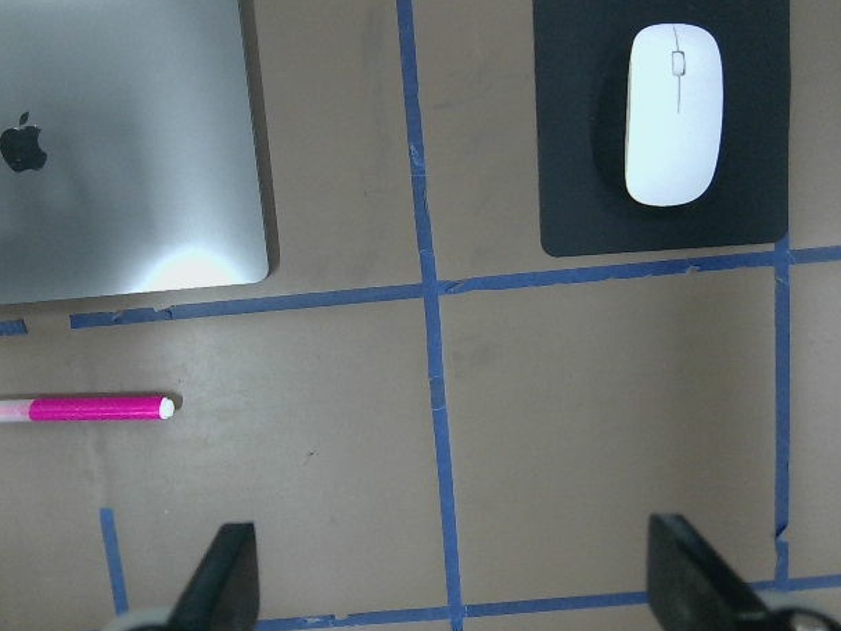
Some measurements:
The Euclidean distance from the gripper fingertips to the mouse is 13.6 inches.
